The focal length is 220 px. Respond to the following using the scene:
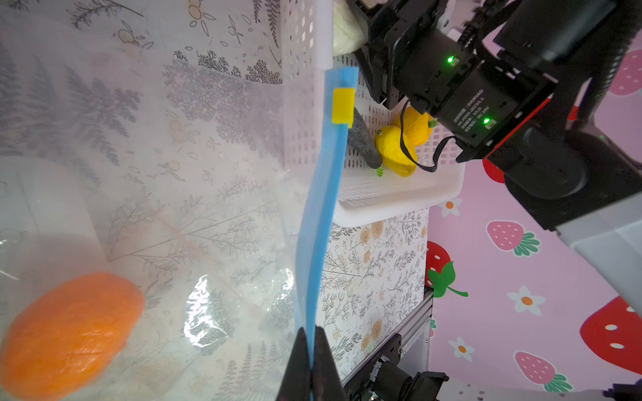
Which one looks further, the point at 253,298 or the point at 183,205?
the point at 253,298

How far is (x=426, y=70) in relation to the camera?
212 mm

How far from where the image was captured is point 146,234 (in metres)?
0.18

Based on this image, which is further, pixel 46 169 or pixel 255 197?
pixel 255 197

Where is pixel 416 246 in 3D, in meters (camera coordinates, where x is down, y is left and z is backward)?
(0.083, -0.256, -0.548)

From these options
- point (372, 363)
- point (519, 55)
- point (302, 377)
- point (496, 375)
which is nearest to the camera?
point (302, 377)

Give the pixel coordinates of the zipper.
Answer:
(323, 208)

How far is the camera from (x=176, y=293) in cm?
20.2

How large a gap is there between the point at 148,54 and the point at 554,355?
0.83m

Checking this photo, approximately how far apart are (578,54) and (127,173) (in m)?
0.33

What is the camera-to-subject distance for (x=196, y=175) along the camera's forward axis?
7.96 inches

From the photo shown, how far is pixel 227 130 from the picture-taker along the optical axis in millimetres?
216

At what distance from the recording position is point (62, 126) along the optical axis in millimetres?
146

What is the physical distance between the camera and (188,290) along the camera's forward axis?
0.21 meters

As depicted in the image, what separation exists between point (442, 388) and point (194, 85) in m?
0.51

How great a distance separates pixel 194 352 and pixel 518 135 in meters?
0.33

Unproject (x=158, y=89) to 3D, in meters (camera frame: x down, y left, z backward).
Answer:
(-0.090, 0.121, -0.177)

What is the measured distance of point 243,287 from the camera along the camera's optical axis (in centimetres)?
24.7
